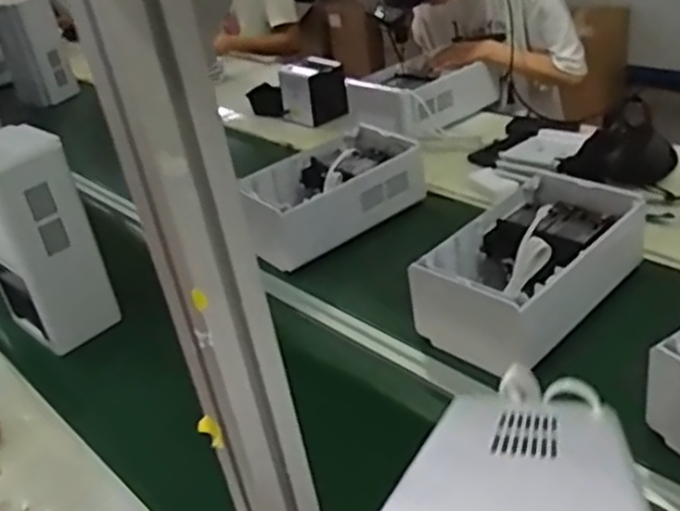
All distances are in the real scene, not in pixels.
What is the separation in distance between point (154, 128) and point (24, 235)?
986mm

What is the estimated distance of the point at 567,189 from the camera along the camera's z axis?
1.28 m

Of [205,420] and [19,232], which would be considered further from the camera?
[19,232]

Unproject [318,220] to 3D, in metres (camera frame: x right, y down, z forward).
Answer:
(-0.041, -0.068, 1.382)

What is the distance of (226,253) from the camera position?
0.38 meters

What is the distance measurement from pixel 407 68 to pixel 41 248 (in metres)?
1.05

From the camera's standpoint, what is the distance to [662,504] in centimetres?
88.9

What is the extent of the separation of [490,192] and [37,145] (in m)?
0.87

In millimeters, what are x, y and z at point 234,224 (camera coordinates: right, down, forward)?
(-55, -16, 381)

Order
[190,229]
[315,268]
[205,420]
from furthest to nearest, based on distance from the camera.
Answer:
1. [315,268]
2. [205,420]
3. [190,229]

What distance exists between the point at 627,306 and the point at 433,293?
0.33 m

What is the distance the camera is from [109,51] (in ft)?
1.03

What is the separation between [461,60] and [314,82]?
390 millimetres

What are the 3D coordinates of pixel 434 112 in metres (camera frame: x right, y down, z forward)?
(0.224, -0.343, 1.762)

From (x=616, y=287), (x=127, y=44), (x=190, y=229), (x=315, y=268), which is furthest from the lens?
(x=315, y=268)

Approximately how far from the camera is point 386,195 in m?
1.45

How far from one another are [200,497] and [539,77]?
49.05 inches

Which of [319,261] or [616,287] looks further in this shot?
[319,261]

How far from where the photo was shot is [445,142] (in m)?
1.66

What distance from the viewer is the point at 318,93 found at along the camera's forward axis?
1952mm

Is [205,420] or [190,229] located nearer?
[190,229]

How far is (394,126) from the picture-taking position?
5.735ft

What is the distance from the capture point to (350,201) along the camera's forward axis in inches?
55.27
